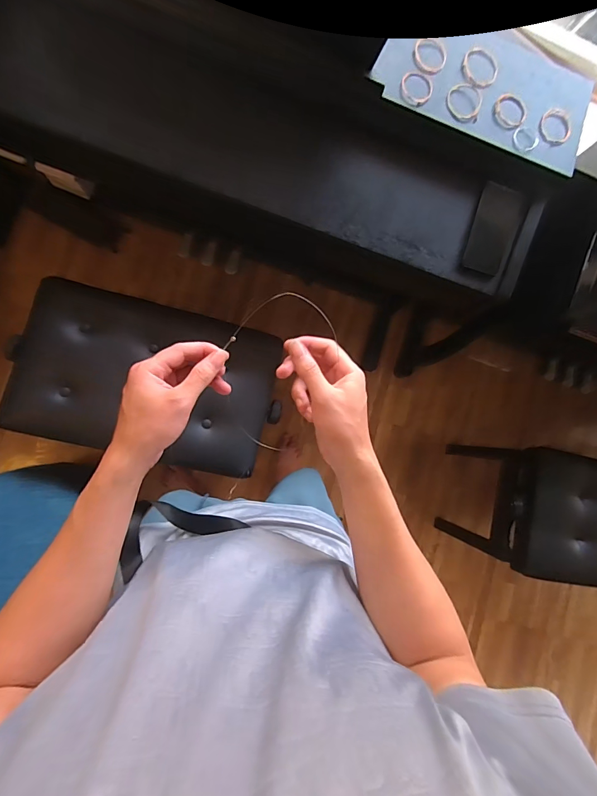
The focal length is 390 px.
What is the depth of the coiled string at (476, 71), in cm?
67.2
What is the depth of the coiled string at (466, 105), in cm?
66.5
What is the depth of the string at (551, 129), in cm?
68.6
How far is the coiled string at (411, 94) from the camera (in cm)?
65.0
